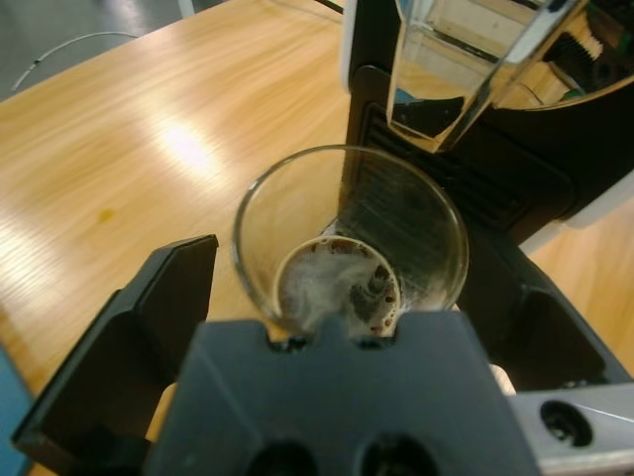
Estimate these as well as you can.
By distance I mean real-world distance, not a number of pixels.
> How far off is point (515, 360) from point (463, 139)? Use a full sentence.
From point (463, 139) to point (515, 360) it is 6.7cm.
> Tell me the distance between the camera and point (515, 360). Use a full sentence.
The depth of point (515, 360) is 8.0cm.
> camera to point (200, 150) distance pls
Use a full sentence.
The estimated depth of point (200, 150) from the camera is 24.2cm.
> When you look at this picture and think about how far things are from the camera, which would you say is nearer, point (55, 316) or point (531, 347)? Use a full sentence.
Of point (55, 316) and point (531, 347), the lower depth value goes to point (531, 347).
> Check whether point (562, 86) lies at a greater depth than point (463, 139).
Nope
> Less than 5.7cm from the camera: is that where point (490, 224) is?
Nope
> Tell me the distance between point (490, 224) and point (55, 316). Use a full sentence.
A string stretched from point (490, 224) to point (55, 316) would measure 23.8cm.
